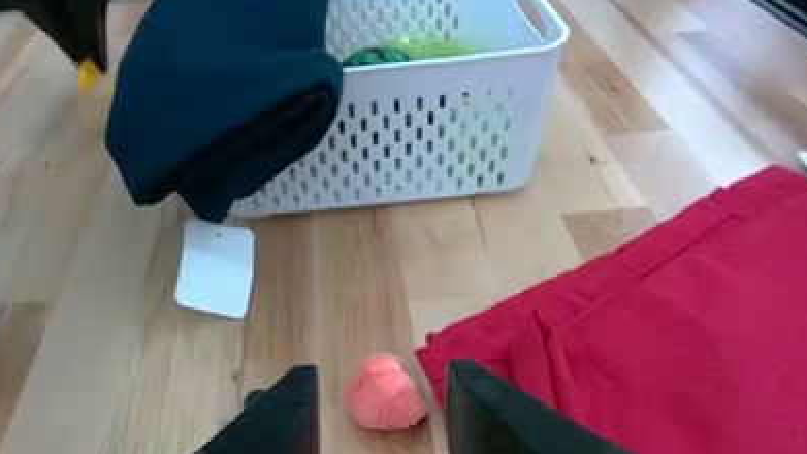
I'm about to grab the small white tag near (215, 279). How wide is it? 0.035 metres
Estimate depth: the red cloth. 0.266 metres
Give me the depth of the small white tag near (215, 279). 0.323 metres
